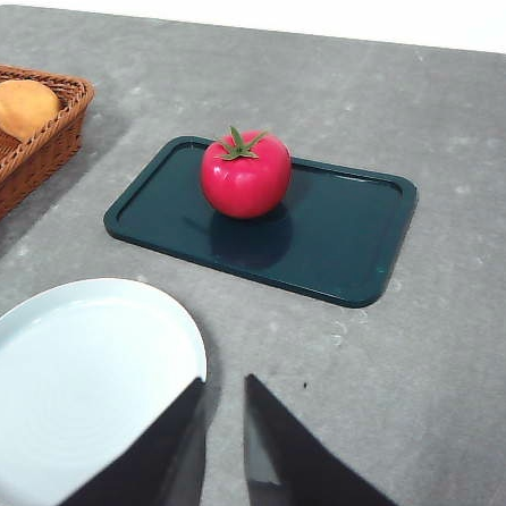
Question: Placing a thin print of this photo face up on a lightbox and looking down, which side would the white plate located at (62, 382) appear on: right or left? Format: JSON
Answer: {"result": "left"}

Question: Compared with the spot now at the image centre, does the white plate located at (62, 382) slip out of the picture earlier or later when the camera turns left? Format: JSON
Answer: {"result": "later"}

